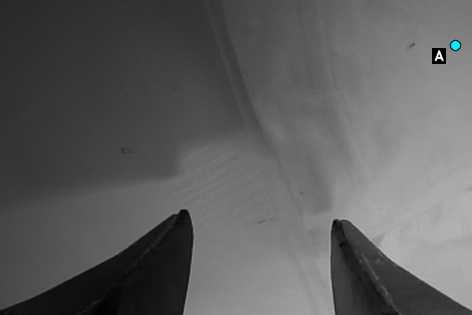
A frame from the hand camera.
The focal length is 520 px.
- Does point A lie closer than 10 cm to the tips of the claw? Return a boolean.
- true
